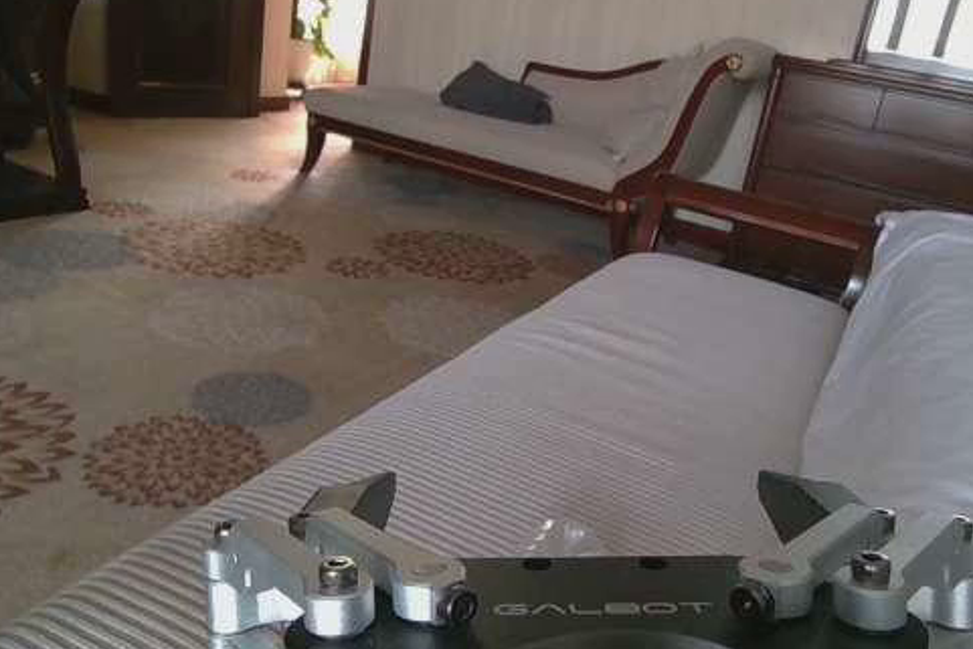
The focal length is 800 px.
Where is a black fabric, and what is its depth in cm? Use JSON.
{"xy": [480, 91], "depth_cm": 350.7}
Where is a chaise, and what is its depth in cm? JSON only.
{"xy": [642, 122], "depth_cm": 303.2}
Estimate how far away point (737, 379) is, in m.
1.048
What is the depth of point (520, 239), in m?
3.146
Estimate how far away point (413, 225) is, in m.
3.079
